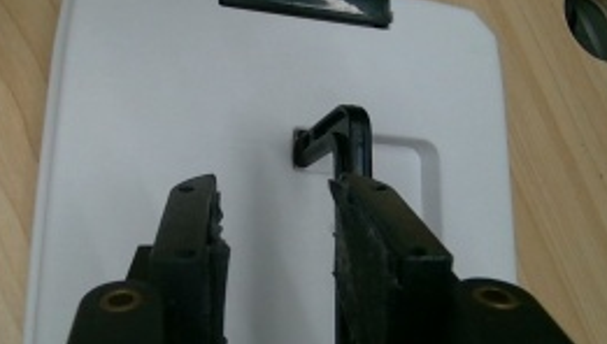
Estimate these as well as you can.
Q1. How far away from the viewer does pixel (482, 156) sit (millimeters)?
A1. 210 millimetres.

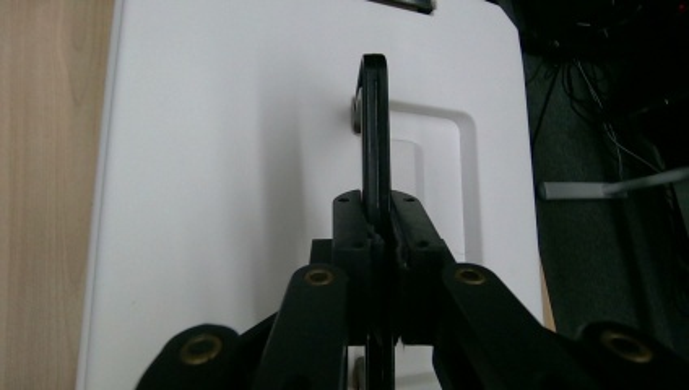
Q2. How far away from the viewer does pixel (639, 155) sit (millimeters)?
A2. 1540 millimetres.

